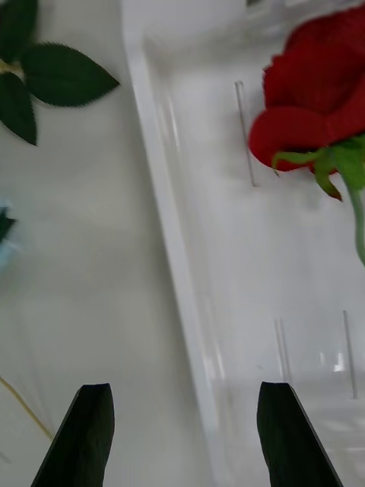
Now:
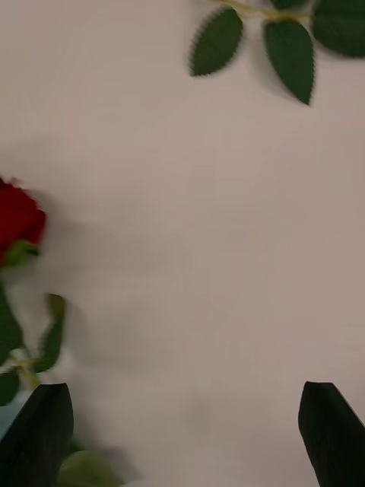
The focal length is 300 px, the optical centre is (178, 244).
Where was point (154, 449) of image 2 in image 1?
out of view
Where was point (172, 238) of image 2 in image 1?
out of view
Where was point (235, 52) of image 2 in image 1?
out of view
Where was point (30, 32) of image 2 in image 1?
out of view
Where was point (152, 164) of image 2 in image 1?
out of view
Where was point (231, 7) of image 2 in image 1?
out of view
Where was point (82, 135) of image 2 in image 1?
out of view
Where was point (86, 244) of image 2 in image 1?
out of view
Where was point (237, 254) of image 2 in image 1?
out of view
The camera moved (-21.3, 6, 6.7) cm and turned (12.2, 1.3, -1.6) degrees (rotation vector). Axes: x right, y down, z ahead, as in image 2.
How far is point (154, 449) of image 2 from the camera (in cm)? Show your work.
Same point in image 1: out of view, so can't triangulate
Depth: about 19.6 cm
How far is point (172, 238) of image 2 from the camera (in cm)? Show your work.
Same point in image 1: out of view, so can't triangulate
Depth: about 20.4 cm
